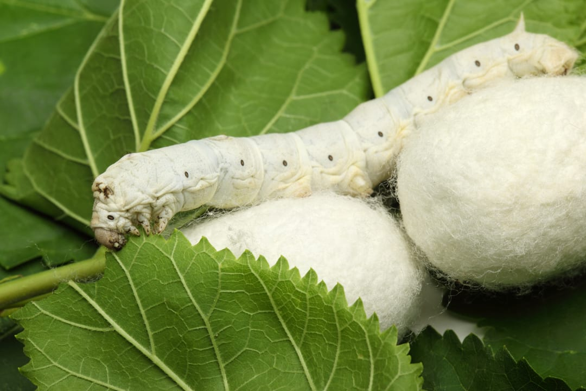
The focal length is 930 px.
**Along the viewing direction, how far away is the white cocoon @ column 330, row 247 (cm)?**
approx. 11.6 cm

